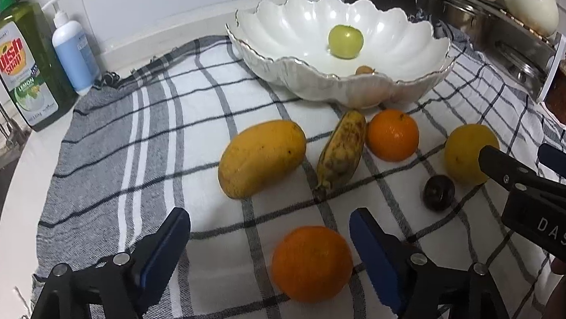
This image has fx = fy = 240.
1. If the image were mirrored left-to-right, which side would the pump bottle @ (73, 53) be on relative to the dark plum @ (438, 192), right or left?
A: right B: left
A
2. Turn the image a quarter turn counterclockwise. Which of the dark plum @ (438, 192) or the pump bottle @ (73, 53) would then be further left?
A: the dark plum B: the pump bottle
B
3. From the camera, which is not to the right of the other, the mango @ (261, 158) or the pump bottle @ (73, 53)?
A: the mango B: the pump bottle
B
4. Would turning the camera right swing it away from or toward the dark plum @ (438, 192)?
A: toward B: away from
A
